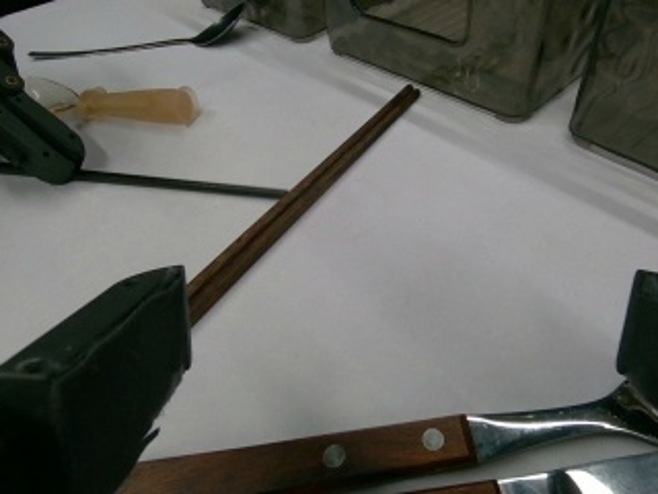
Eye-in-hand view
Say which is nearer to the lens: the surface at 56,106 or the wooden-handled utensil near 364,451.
The wooden-handled utensil near 364,451.
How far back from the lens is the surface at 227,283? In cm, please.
Approx. 17.7 centimetres.
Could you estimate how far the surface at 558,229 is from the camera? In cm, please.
Approx. 16.9 centimetres.
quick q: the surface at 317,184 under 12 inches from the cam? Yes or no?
Yes.
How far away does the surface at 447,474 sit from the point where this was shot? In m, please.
Approx. 0.117 metres.
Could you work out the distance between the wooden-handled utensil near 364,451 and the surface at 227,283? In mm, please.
Approx. 86 millimetres.
